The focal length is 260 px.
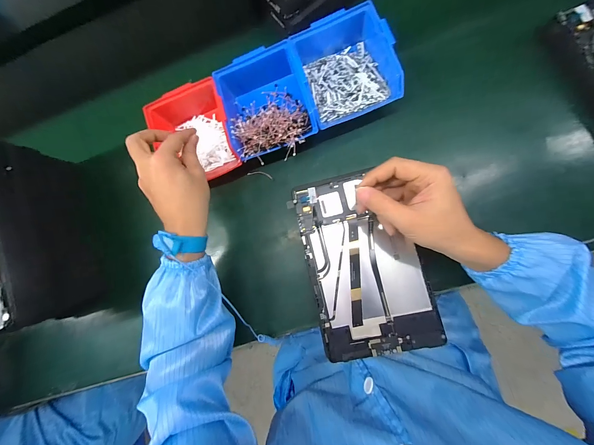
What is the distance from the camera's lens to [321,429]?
30.8 cm

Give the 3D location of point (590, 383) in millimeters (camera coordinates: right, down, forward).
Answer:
(283, 156, 250)

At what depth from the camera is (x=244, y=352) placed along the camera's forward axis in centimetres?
118.9

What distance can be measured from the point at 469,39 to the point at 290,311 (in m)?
0.471

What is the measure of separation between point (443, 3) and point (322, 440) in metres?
0.601

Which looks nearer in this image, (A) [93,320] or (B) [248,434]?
(B) [248,434]

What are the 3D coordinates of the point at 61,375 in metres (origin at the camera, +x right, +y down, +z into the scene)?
(-0.406, 0.263, 0.447)

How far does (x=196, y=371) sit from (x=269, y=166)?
0.300 m

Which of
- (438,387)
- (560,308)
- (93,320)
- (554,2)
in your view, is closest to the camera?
(560,308)

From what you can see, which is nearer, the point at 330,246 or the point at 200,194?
the point at 200,194

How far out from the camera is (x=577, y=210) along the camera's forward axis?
0.338 meters

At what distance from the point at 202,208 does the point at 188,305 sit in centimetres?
11.6

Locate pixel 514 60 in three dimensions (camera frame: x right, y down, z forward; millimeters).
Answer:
(300, -224, 359)

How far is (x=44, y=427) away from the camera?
21.54 inches

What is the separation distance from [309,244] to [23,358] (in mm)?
573

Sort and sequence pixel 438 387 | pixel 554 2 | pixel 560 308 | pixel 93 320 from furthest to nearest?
1. pixel 93 320
2. pixel 554 2
3. pixel 438 387
4. pixel 560 308

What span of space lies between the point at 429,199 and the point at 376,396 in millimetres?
246

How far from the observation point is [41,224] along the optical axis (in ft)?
1.244

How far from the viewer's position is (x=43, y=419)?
0.553 meters

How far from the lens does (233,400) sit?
1.088 metres

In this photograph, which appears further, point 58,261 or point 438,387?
point 58,261

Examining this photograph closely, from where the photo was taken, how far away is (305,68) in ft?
1.356

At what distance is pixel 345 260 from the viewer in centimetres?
35.8
